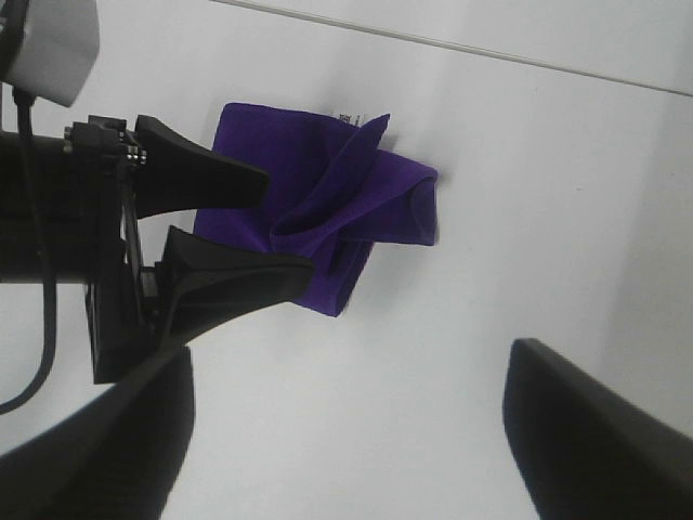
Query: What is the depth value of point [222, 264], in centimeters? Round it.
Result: approx. 24 cm
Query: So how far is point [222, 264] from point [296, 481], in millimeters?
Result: approx. 228 mm
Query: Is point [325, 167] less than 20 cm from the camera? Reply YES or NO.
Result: NO
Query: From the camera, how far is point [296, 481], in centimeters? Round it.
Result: approx. 40 cm
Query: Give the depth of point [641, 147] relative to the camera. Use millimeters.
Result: approx. 389 mm
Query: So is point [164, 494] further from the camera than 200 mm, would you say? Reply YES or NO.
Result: NO
